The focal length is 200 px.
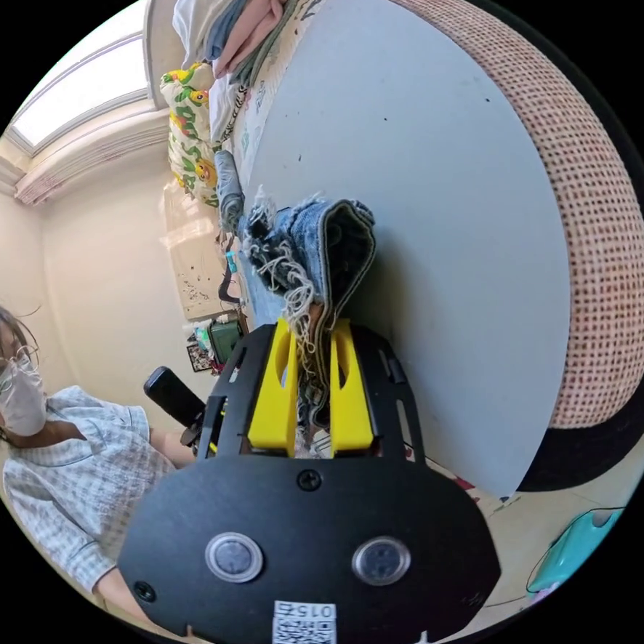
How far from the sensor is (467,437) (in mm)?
84

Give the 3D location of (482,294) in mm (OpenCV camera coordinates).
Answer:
(66, -11, 69)

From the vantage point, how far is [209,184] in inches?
39.90

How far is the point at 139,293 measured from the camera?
1580 millimetres

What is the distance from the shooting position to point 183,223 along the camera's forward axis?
5.239 ft

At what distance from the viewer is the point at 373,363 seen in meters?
0.087

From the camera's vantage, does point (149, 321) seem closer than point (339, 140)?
No

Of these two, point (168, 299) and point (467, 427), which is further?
point (168, 299)

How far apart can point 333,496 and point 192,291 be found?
2.202 m

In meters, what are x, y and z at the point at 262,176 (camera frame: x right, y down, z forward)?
(-0.101, -0.255, 0.294)

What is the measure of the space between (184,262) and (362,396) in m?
2.210

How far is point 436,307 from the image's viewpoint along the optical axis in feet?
0.303

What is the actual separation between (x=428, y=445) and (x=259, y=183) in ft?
1.469

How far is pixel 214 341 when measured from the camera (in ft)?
5.624

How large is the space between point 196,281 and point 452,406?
217.0 cm

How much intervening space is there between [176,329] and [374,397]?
230.8cm

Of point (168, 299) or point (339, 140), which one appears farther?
point (168, 299)

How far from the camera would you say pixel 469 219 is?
64mm

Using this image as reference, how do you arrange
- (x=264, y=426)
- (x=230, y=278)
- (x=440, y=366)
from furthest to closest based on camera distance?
(x=230, y=278)
(x=440, y=366)
(x=264, y=426)

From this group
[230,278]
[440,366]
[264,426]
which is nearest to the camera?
[264,426]

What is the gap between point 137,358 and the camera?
1.617 metres

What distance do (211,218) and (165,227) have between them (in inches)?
20.67

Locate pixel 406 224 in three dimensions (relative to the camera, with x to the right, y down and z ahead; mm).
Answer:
(44, -50, 95)
